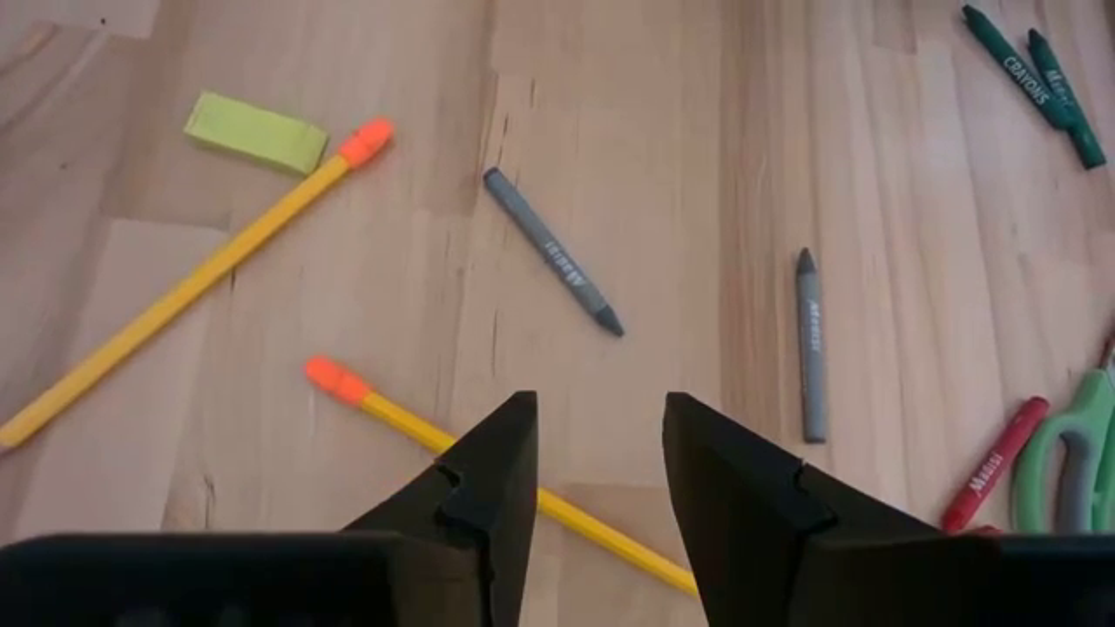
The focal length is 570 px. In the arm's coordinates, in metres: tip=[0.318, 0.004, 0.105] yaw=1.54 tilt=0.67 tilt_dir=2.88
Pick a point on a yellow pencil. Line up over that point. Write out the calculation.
Yellow pencil: pixel (568, 514)
Going straight down, the gripper lands at: (527, 452)
Offset right in the picture ≈ 0.016 m
Offset up in the picture ≈ -0.023 m
Picture right, in the arm's axes = (cos(yaw), sin(yaw)) = (cos(1.54), sin(1.54)) = (0.031, 1.000)
Picture up, in the arm's axes = (-sin(yaw), cos(yaw)) = (-1.000, 0.031)
Move = offset right × picture right + offset up × picture up = 0.016 × (0.031, 1.000) + (-0.023) × (-1.000, 0.031) = (0.023, 0.015) m
New position = tip + move = (0.318, 0.004) + (0.023, 0.015) = (0.341, 0.019) m
Length of the move = √(0.023² + 0.015²) = 0.027 m
Lined up before moving (within 0.02 m)? 0.027 ≥ 0.02, so no
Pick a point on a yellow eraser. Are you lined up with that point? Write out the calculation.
Yellow eraser: pixel (255, 133)
Going straight down, the gripper lands at: (527, 452)
Offset right in the picture ≈ -0.112 m
Offset up in the picture ≈ 0.121 m
Picture right, in the arm's axes = (cos(yaw), sin(yaw)) = (cos(1.54), sin(1.54)) = (0.031, 1.000)
Picture up, in the arm's axes = (-sin(yaw), cos(yaw)) = (-1.000, 0.031)
Move = offset right × picture right + offset up × picture up = -0.112 × (0.031, 1.000) + 0.121 × (-1.000, 0.031) = (-0.124, -0.108) m
New position = tip + move = (0.318, 0.004) + (-0.124, -0.108) = (0.194, -0.104) m
Length of the move = √((-0.124)² + (-0.108)²) = 0.164 m
Lined up (within 0.02 m)? 0.164 ≥ 0.02, so no
